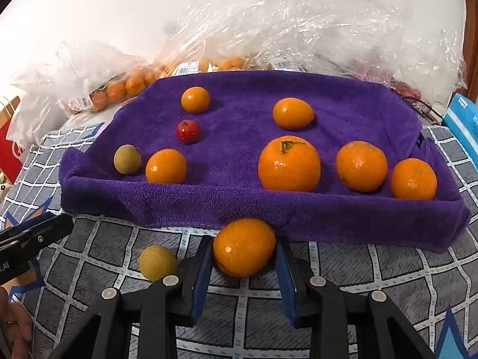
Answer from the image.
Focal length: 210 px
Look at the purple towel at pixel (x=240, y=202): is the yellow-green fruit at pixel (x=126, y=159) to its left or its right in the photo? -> left
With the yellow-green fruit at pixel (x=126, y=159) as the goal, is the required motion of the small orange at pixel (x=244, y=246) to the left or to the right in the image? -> left
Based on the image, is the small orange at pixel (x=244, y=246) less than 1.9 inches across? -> Yes.
